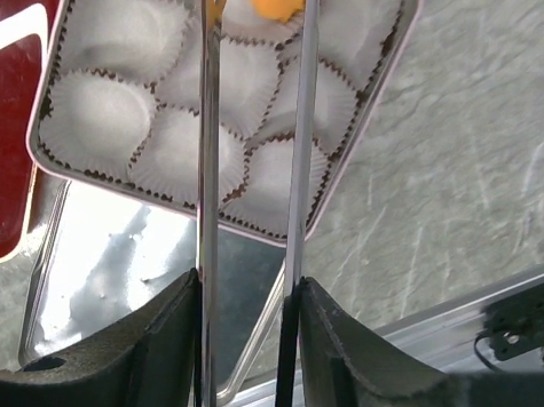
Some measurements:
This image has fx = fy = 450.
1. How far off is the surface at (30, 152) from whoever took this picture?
Maybe 25.1 centimeters.
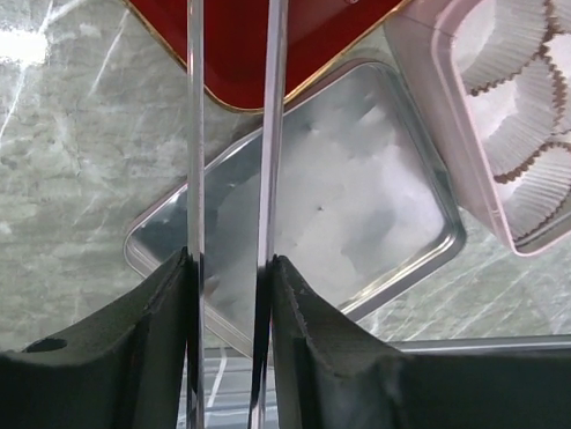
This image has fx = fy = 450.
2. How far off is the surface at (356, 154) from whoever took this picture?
Maybe 28.0 centimeters.
